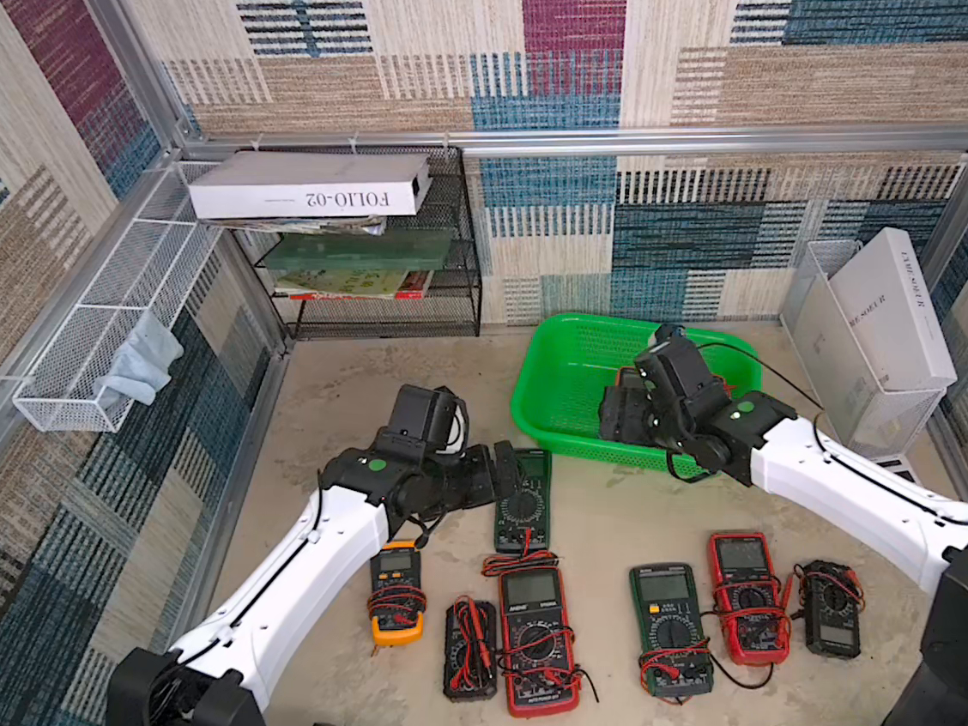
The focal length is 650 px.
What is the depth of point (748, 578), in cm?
87.1
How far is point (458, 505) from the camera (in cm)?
74.2
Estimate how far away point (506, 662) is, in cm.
82.2
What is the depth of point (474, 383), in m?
1.16
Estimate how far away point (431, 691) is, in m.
0.83
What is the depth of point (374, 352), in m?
1.21
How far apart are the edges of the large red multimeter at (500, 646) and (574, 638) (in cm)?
9.5
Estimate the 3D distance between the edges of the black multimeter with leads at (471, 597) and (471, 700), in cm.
12.2
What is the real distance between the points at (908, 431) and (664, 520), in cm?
39.8
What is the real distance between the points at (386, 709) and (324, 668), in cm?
10.2
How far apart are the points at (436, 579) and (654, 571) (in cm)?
30.8
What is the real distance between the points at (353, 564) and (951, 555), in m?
0.46
